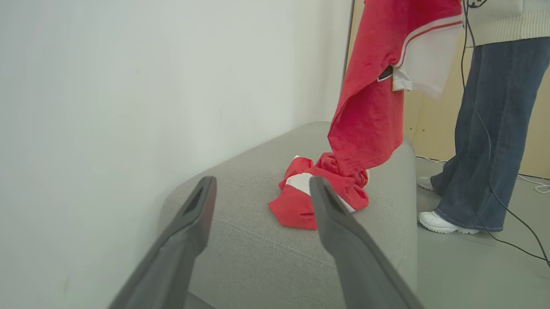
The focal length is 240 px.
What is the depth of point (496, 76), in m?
0.715
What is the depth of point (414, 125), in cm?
169.2
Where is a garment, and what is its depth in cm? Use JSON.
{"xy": [508, 63], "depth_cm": 66.6}
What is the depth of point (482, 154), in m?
0.831
